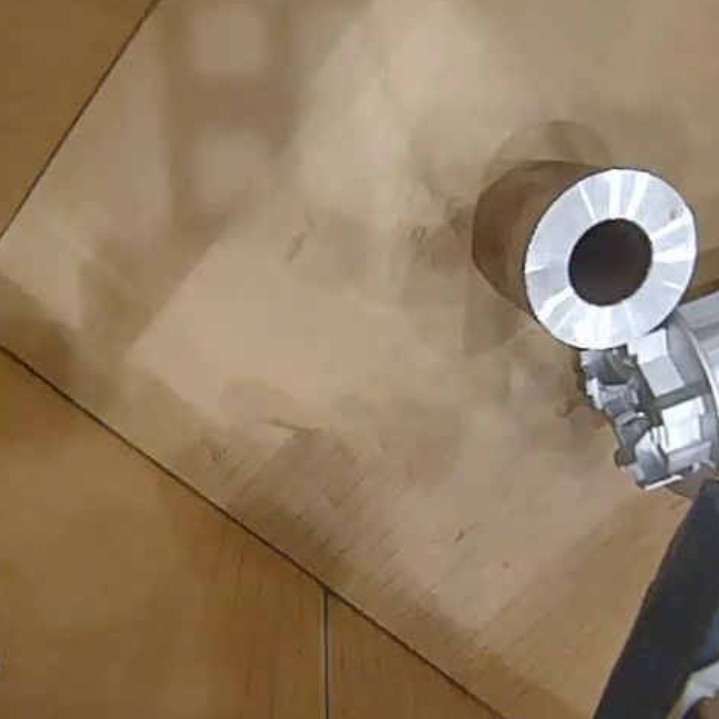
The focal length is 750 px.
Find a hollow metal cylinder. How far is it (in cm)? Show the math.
Position in the image: (595, 254)
Opposite edges: (576, 347), (591, 170)
Size in the image = sqrt((591 - 576)**2 + (347 - 170)**2) = 178 px
True size ~ 4.3 cm
Distance = focal length * true size / size in the image = 750 * 4.3 / 178 = 18.1 cm
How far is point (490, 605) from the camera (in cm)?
27.3
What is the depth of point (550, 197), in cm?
17.6
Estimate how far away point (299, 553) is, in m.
0.26
